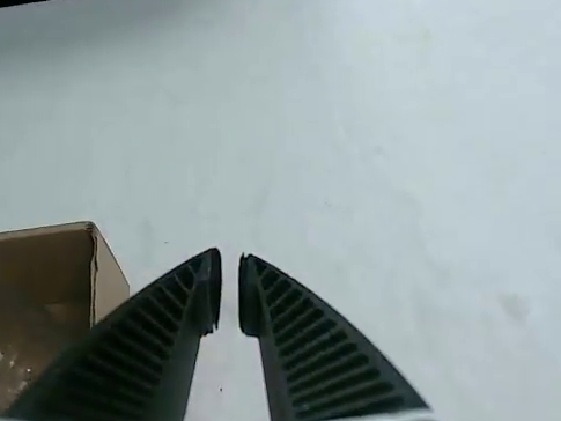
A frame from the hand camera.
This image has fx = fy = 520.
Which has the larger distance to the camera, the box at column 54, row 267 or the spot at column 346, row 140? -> spot at column 346, row 140
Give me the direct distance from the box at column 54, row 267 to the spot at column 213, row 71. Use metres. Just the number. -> 0.199
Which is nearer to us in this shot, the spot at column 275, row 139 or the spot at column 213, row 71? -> spot at column 275, row 139
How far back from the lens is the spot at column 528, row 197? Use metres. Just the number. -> 0.273
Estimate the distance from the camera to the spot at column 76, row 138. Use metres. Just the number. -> 0.328
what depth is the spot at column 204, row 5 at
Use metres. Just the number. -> 0.418
